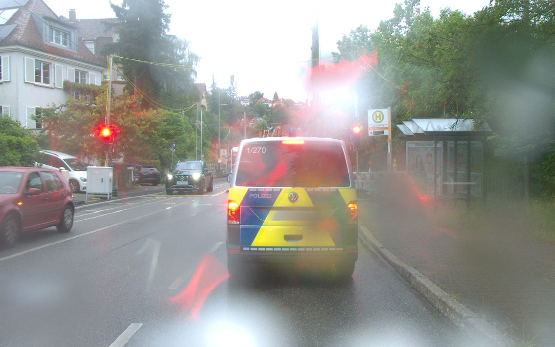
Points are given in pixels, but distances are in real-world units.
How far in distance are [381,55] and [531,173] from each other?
14.2 m

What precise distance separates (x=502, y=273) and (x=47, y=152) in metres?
25.1

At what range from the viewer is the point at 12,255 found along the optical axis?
8.96 m

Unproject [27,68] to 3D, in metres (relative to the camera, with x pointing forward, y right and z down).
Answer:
(34.19, -16.07, -6.44)

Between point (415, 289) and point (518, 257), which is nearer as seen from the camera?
point (415, 289)

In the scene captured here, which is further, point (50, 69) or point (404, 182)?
point (50, 69)

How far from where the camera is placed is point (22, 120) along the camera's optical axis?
33938 mm

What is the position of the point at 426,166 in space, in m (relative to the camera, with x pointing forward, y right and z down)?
(19.02, 5.34, -0.24)

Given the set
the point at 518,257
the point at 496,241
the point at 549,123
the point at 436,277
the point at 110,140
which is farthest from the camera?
the point at 110,140

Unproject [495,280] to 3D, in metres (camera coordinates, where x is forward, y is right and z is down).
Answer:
(6.66, 2.74, 1.28)

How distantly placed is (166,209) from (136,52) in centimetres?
2737

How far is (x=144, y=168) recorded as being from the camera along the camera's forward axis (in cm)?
3609

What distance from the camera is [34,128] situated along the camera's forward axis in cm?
3486

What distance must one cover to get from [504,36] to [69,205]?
10652mm

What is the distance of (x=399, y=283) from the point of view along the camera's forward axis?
7419 millimetres

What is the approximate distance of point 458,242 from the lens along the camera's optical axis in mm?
10335

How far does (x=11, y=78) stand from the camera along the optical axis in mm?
33728

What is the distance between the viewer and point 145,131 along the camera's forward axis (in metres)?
31.0

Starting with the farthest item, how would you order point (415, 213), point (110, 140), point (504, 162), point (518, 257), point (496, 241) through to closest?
point (110, 140)
point (504, 162)
point (415, 213)
point (496, 241)
point (518, 257)

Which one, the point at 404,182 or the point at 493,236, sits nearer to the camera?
the point at 493,236

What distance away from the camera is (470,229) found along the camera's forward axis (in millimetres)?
11991

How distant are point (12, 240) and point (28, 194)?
964mm

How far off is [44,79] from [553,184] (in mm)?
31423
